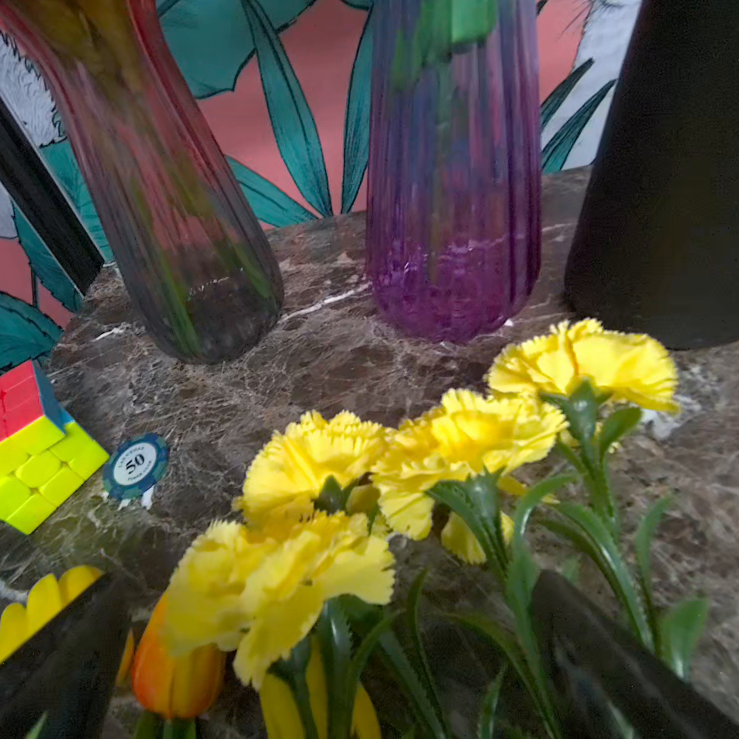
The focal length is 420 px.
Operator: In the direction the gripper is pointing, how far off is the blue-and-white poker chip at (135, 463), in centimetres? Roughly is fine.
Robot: 13 centimetres
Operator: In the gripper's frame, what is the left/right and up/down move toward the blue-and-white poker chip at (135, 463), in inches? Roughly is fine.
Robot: 4 inches to the left, 3 inches down
